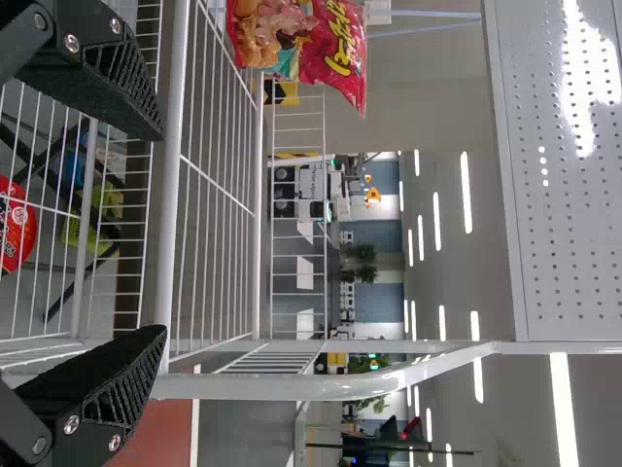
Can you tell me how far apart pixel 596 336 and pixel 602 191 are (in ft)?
0.628

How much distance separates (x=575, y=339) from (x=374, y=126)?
1705mm

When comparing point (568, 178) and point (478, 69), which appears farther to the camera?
point (478, 69)

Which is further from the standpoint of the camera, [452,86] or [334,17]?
[452,86]

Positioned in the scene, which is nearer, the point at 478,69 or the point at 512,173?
the point at 512,173

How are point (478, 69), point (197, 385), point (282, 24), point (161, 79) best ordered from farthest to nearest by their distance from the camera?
point (478, 69) > point (161, 79) > point (282, 24) > point (197, 385)

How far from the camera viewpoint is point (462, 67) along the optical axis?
5.272 ft

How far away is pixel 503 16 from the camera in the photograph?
1.843 feet

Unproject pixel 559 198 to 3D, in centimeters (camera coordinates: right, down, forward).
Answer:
(32.8, -4.4, 51.2)

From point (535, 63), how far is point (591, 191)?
0.652ft

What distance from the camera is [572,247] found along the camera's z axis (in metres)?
0.500

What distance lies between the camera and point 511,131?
0.532 meters

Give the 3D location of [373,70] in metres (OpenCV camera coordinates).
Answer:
(0.252, -0.699, 1.655)

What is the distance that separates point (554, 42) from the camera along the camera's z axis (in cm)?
54.8

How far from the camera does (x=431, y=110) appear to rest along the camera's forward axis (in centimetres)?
186.2

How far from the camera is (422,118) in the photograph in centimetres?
194.4

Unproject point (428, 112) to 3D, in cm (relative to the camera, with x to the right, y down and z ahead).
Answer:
(55.6, -58.8, 188.5)

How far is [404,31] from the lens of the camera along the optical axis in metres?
1.519

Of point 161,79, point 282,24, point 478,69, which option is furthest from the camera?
point 478,69

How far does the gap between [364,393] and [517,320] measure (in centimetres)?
31.9

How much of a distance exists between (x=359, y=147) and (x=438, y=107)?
0.603 meters

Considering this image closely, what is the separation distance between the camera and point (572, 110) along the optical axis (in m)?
0.530

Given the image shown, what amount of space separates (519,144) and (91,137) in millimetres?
645
